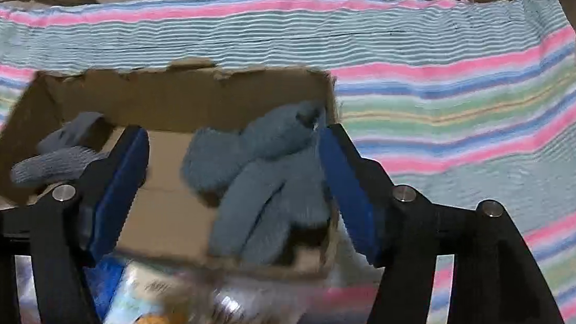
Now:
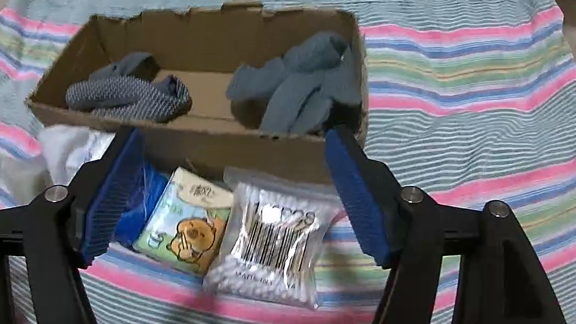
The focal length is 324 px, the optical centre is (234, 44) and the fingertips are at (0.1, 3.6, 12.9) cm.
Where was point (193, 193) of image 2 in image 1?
[148, 290]
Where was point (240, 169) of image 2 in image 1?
[195, 269]
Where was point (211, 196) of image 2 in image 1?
[167, 292]
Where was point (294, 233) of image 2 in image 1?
out of view
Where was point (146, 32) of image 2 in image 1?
[92, 91]
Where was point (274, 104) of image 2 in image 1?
[227, 208]
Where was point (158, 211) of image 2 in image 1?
[114, 306]
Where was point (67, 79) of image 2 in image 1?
[11, 157]
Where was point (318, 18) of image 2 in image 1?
[283, 79]
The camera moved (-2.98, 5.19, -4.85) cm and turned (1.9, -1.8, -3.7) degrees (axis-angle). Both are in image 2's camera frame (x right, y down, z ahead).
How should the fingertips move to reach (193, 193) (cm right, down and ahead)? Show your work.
Match in image 1: (148, 290)
Lens distortion: too large to triangulate
Depth by eye ≈ 19.3 cm
Right of the camera ≈ -2.6 cm
Down from the camera ≈ 9.7 cm
Offset = (right, down, depth) - fingertips = (-2.6, 9.7, 19.3) - (0.1, 3.6, 12.9) = (-2.7, 6.1, 6.4) cm
If I closed now, would that point be between the fingertips? no
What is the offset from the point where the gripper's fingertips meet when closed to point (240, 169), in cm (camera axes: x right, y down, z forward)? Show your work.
Match in image 1: (195, 269)
Lens distortion: too large to triangulate
Depth by eye ≈ 19.6 cm
Right of the camera ≈ 0.4 cm
Down from the camera ≈ 8.0 cm
Offset = (right, down, depth) - fingertips = (0.4, 8.0, 19.6) - (0.1, 3.6, 12.9) = (0.3, 4.4, 6.7) cm
If I closed now, would that point be between the fingertips? no
